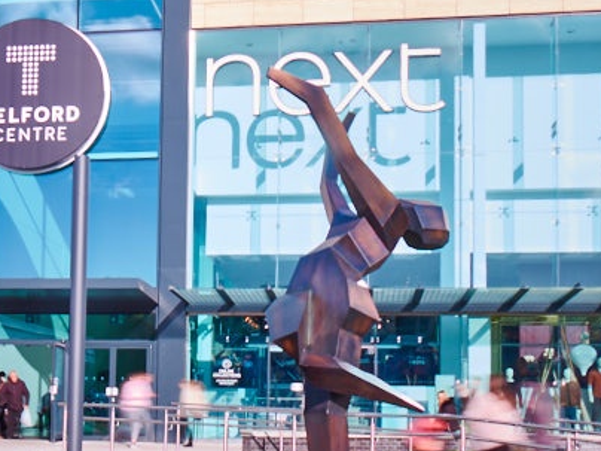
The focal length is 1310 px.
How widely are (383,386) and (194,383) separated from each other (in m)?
19.9

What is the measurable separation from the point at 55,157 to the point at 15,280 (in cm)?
347

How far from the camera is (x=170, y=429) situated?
27.3 meters

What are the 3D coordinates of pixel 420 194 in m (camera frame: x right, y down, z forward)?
(2.49, -0.67, 28.01)

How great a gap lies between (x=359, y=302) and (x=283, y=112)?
806 inches

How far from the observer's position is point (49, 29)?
75.3ft

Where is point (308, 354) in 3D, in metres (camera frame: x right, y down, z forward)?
(0.04, 0.75, 7.79)

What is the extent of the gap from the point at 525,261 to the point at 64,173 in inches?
384

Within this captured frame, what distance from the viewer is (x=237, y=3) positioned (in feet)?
94.0

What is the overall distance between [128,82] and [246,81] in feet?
8.60

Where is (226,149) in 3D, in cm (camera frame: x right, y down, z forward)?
(-159, -164, 2848)

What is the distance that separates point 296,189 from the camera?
1107 inches

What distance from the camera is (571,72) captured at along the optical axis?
92.6 ft

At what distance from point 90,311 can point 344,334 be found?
71.2ft

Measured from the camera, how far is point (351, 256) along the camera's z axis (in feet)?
26.3

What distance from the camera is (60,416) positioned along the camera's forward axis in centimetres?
2624

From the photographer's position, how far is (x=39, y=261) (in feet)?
90.3

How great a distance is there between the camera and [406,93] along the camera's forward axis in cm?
2815
